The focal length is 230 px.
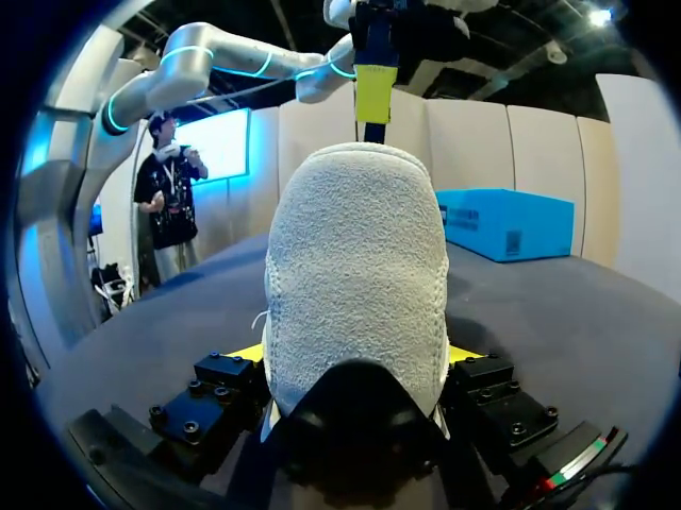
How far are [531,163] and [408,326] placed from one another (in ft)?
7.32

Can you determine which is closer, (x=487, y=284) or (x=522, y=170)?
(x=487, y=284)

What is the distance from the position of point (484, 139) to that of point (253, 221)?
219.9cm

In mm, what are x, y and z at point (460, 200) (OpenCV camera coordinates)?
(256, -150, 491)

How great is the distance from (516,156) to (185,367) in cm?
232.4

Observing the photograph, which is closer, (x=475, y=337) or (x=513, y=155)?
(x=475, y=337)

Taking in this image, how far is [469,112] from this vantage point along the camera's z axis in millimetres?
1494

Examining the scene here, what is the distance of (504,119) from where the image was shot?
1.40m

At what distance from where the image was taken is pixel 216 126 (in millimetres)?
1480

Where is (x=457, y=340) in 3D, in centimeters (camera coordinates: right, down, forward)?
(8.6, 6.7, 16.7)

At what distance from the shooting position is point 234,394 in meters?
0.06

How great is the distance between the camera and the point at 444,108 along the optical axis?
1.57 metres

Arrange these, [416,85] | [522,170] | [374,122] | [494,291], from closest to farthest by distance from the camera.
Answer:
[374,122] < [494,291] < [522,170] < [416,85]

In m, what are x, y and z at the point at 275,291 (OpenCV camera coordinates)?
(-0.023, 0.009, 0.061)

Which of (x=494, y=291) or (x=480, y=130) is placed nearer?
(x=494, y=291)

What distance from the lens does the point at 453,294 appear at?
0.837 ft

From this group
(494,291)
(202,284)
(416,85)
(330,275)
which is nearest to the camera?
(330,275)

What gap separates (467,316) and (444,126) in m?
2.01

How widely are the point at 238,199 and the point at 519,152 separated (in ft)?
8.43

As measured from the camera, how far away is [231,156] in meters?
1.60

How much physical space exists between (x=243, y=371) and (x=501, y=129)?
2.31m

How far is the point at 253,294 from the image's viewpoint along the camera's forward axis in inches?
10.80

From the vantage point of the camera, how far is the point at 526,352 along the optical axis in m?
0.13
